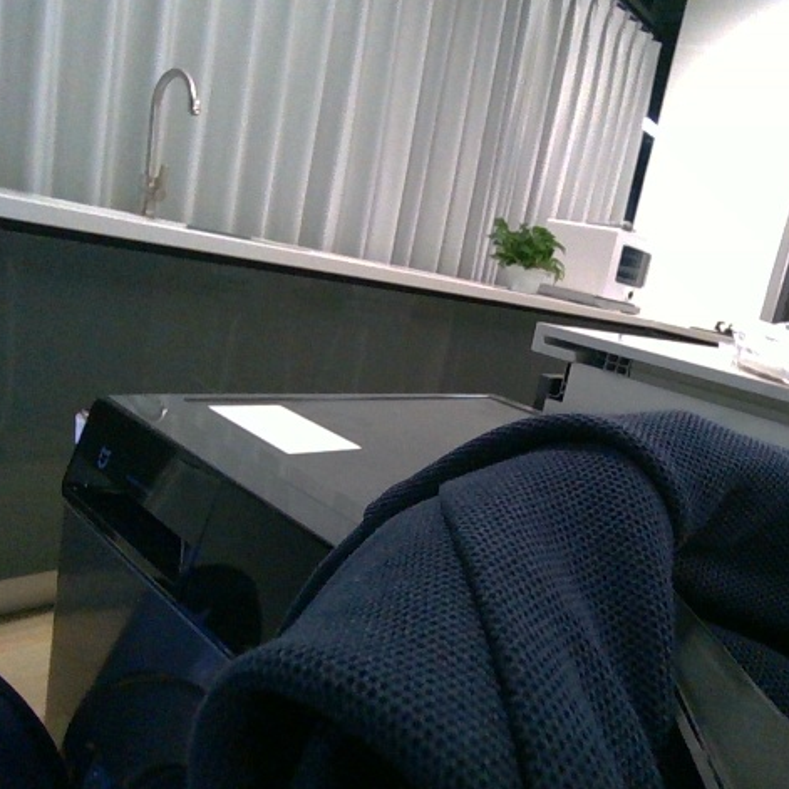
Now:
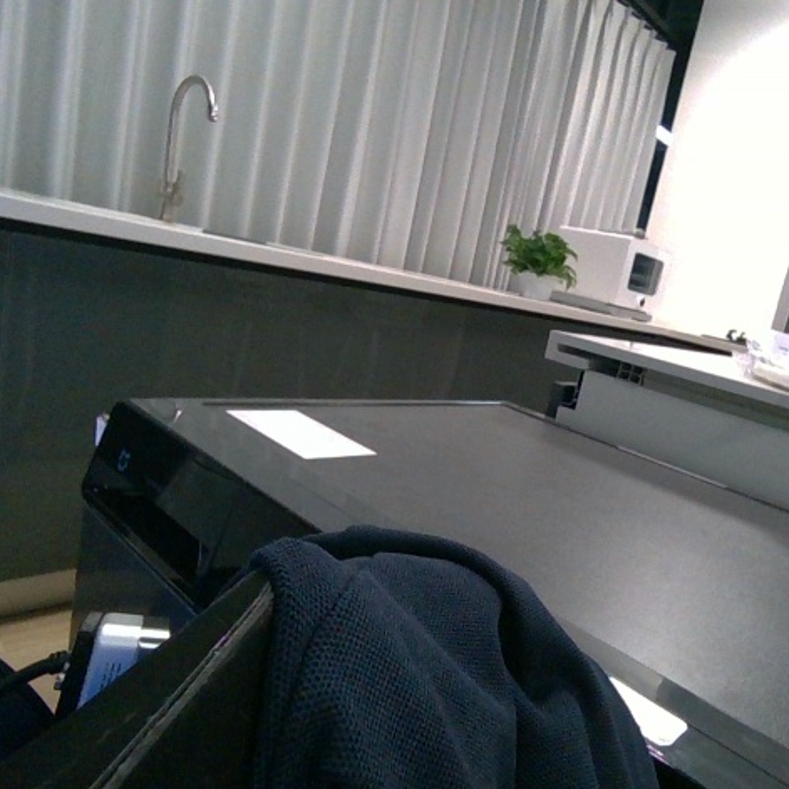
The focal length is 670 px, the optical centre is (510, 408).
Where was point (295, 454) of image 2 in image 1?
[280, 450]
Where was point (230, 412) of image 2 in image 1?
[213, 409]
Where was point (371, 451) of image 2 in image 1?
[356, 445]
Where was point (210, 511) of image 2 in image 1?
[192, 508]
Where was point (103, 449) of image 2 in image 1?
[82, 447]
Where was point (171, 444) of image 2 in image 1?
[155, 443]
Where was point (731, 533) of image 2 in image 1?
hidden
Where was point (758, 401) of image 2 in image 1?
[744, 391]
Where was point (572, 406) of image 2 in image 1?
[559, 398]
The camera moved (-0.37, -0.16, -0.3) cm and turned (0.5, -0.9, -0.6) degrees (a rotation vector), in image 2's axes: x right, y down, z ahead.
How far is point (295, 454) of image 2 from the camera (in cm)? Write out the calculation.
Same point in image 1: (280, 450)
Lens distortion: small
Without the rotation = (280, 450) rotated by (-0.5, 0.9, 0.6) degrees = (291, 453)
Shift in x = 291 − 295 = -4 px, too small to triangulate
Estimated depth ≈ 53.9 cm
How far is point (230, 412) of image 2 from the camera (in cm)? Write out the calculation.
Same point in image 1: (213, 409)
Lens distortion: small
Without the rotation = (213, 409) rotated by (-0.5, 0.9, 0.6) degrees = (225, 412)
Shift in x = 225 − 230 = -5 px, too small to triangulate
Estimated depth ≈ 61.3 cm
